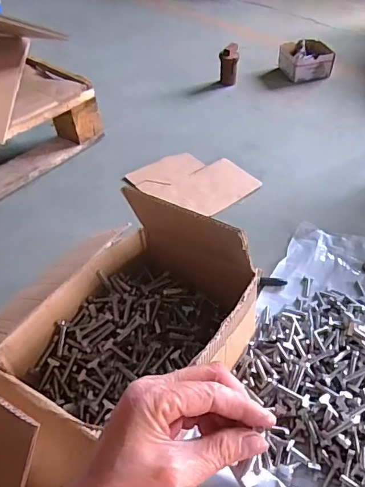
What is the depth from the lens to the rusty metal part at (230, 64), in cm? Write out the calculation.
Edges: (230, 43), (229, 86)
Physical span across the view ≈ 14.8 cm
Span in pixels = √((230 - 229)² + (86 - 43)²) = 43 px
Focal length ≈ 450 px
Distance = focal length × physical span / span in pixels = 450 × 14.8 / 43 = 154.9 cm
